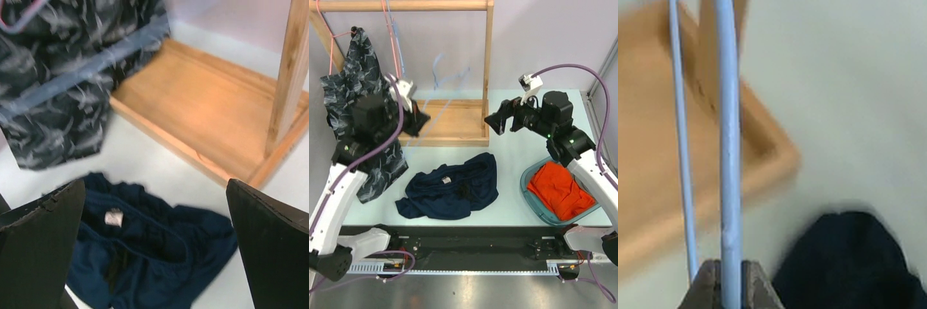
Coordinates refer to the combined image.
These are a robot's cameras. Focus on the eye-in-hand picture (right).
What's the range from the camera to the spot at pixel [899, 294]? Close to 18.3 inches.
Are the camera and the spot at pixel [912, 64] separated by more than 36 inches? No.
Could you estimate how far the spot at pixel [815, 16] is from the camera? It's about 27.5 inches away.
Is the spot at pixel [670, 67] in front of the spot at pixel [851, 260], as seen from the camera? No.
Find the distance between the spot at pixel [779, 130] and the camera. Its depth is about 21.7 inches.
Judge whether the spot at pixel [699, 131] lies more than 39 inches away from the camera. No.
